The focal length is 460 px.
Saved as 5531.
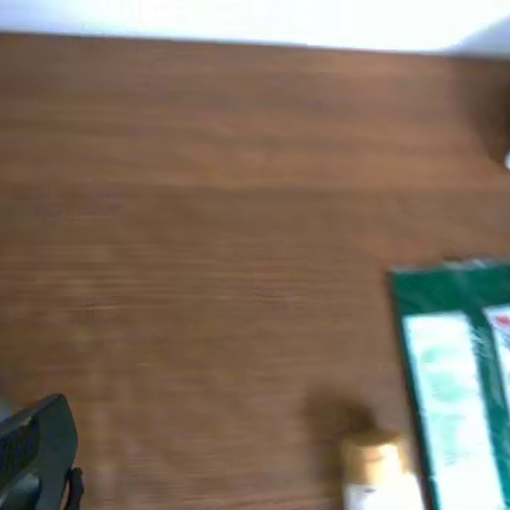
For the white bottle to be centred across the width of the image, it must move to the left.
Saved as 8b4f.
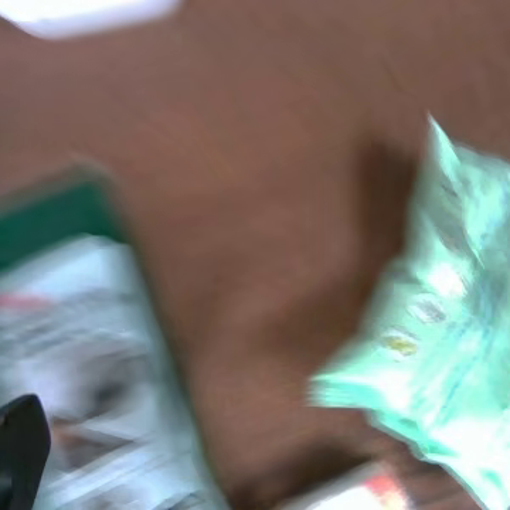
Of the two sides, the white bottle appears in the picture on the left.
